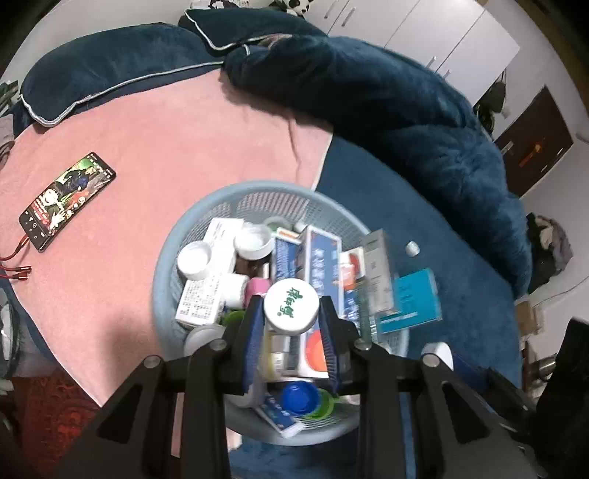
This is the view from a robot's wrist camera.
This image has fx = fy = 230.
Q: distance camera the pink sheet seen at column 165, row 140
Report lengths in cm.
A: 30.5
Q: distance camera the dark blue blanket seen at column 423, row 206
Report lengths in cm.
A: 57.4
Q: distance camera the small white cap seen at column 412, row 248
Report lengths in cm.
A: 41.7
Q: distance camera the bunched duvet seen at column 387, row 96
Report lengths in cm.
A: 42.0
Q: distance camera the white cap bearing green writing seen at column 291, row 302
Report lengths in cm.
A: 11.3
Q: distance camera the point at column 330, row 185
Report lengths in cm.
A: 43.4
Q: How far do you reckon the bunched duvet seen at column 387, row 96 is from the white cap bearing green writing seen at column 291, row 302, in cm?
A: 53.9
